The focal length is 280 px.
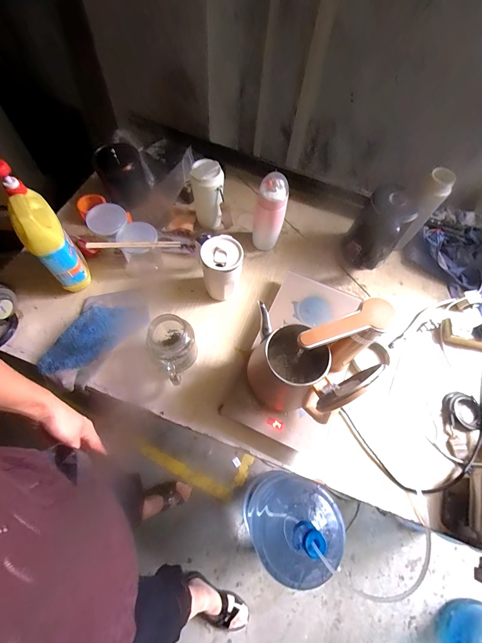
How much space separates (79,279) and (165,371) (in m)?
0.28

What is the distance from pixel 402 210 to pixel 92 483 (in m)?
0.74

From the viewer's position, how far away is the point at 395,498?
0.52 meters

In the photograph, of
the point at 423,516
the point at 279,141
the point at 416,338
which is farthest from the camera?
the point at 279,141

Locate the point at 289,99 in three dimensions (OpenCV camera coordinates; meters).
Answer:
(0.163, -0.748, 0.946)

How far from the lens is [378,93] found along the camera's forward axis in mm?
874

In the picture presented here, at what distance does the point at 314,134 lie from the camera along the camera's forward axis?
971mm

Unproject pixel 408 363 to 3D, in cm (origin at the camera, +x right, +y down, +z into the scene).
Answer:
(38.2, 9.6, 64.1)

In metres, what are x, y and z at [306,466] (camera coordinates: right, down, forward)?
(0.124, 0.274, 0.532)

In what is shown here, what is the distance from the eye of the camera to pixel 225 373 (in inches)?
23.74

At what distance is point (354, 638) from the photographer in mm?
950

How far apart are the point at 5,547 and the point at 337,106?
1200mm

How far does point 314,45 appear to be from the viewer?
0.80 m

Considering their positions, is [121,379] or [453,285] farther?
[453,285]

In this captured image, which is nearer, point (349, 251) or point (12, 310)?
point (12, 310)

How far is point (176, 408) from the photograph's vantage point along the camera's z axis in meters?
0.57

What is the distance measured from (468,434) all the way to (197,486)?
0.96 metres

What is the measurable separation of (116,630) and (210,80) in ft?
4.12

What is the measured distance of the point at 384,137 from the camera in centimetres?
97.3

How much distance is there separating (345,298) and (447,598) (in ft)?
3.98

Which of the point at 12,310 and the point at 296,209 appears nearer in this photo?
the point at 12,310

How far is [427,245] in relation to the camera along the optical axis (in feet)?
2.40

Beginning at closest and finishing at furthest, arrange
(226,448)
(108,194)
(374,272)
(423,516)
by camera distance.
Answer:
1. (423,516)
2. (374,272)
3. (108,194)
4. (226,448)
